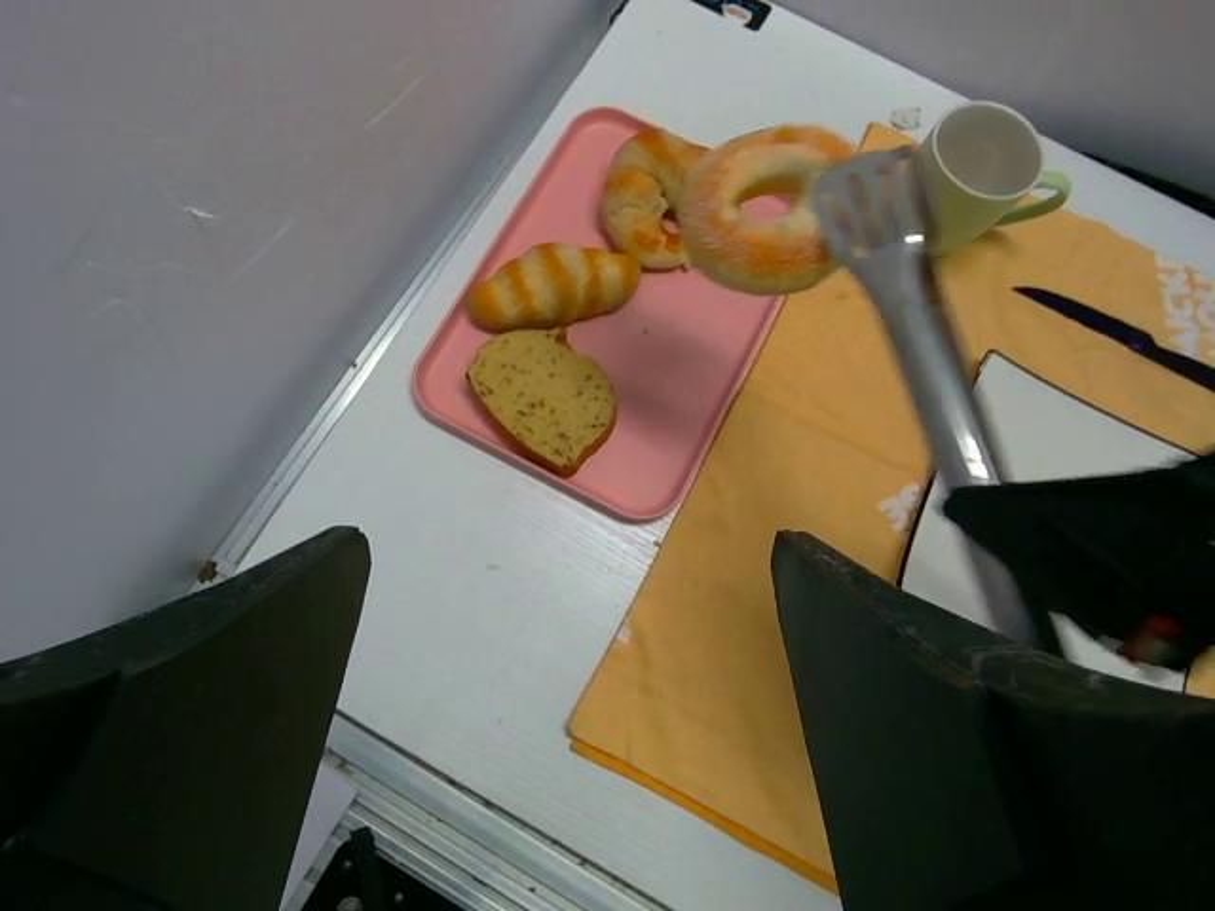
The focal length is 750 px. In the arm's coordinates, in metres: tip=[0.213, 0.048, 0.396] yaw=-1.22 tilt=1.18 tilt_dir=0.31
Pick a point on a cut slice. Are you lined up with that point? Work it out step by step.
Cut slice: pixel (542, 395)
Going straight down, the gripper lands at: (534, 646)
Error right in the picture ~ 0.000 m
Error up in the picture ~ 0.175 m
Picture right, in the arm's axes = (cos(yaw), sin(yaw)) = (cos(-1.22), sin(-1.22)) = (0.344, -0.939)
Picture up, in the arm's axes = (-sin(yaw), cos(yaw)) = (0.939, 0.344)
Move = error right * picture right + error up * picture up = 0.000 * (0.344, -0.939) + 0.175 * (0.939, 0.344) = (0.164, 0.060) m
Target = tip + move = (0.213, 0.048) + (0.164, 0.060) = (0.377, 0.108) m
Distance to move = sqrt(0.164**2 + 0.060**2) = 0.175 m
Lined up (within 0.02 m)? 0.175 >= 0.02, so no
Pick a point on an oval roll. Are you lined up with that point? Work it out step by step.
Oval roll: pixel (555, 285)
Going straight down, the gripper lands at: (534, 646)
Error right in the picture ~ 0.006 m
Error up in the picture ~ 0.256 m
Picture right, in the arm's axes = (cos(yaw), sin(yaw)) = (cos(-1.22), sin(-1.22)) = (0.344, -0.939)
Picture up, in the arm's axes = (-sin(yaw), cos(yaw)) = (0.939, 0.344)
Move = error right * picture right + error up * picture up = 0.006 * (0.344, -0.939) + 0.256 * (0.939, 0.344) = (0.242, 0.082) m
Target = tip + move = (0.213, 0.048) + (0.242, 0.082) = (0.455, 0.130) m
Distance to move = sqrt(0.242**2 + 0.082**2) = 0.256 m
Lined up (within 0.02 m)? 0.256 >= 0.02, so no
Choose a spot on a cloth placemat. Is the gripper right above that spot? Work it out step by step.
Cloth placemat: pixel (779, 513)
Going straight down, the gripper lands at: (534, 646)
Error right in the picture ~ 0.176 m
Error up in the picture ~ 0.096 m
Picture right, in the arm's axes = (cos(yaw), sin(yaw)) = (cos(-1.22), sin(-1.22)) = (0.344, -0.939)
Picture up, in the arm's axes = (-sin(yaw), cos(yaw)) = (0.939, 0.344)
Move = error right * picture right + error up * picture up = 0.176 * (0.344, -0.939) + 0.096 * (0.939, 0.344) = (0.151, -0.132) m
Target = tip + move = (0.213, 0.048) + (0.151, -0.132) = (0.364, -0.084) m
Distance to move = sqrt(0.151**2 + (-0.132)**2) = 0.201 m
Lined up (within 0.02 m)? 0.201 >= 0.02, so no
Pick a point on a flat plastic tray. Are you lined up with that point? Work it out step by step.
Flat plastic tray: pixel (693, 380)
Going straight down, the gripper lands at: (534, 646)
Error right in the picture ~ 0.116 m
Error up in the picture ~ 0.199 m
Picture right, in the arm's axes = (cos(yaw), sin(yaw)) = (cos(-1.22), sin(-1.22)) = (0.344, -0.939)
Picture up, in the arm's axes = (-sin(yaw), cos(yaw)) = (0.939, 0.344)
Move = error right * picture right + error up * picture up = 0.116 * (0.344, -0.939) + 0.199 * (0.939, 0.344) = (0.227, -0.040) m
Target = tip + move = (0.213, 0.048) + (0.227, -0.040) = (0.440, 0.008) m
Distance to move = sqrt(0.227**2 + (-0.040)**2) = 0.230 m
Lined up (within 0.02 m)? 0.230 >= 0.02, so no
